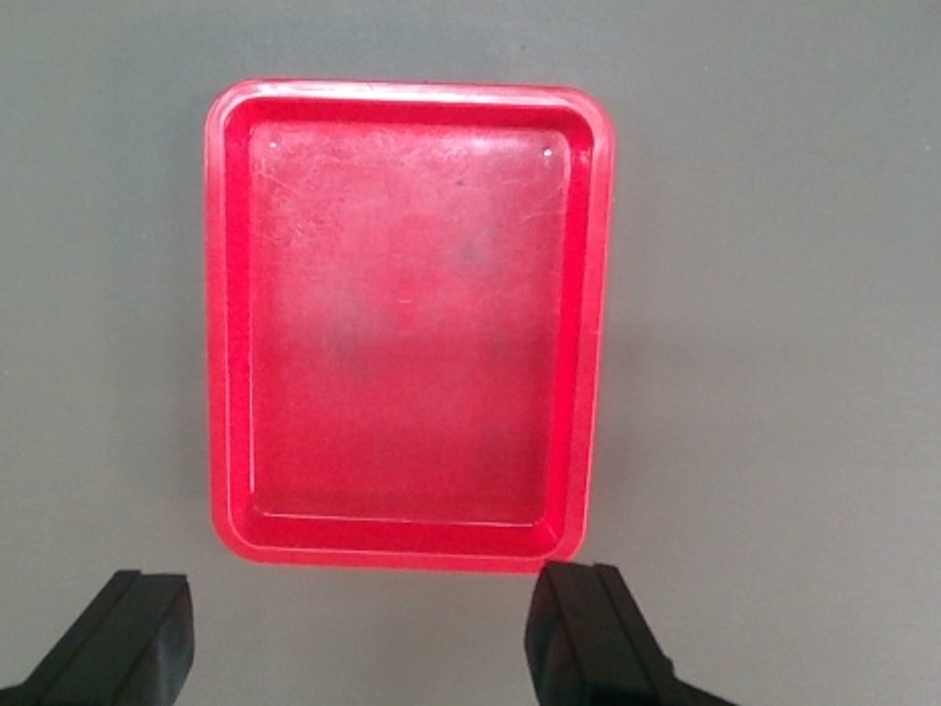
breadth of the red plastic tray: 263 mm
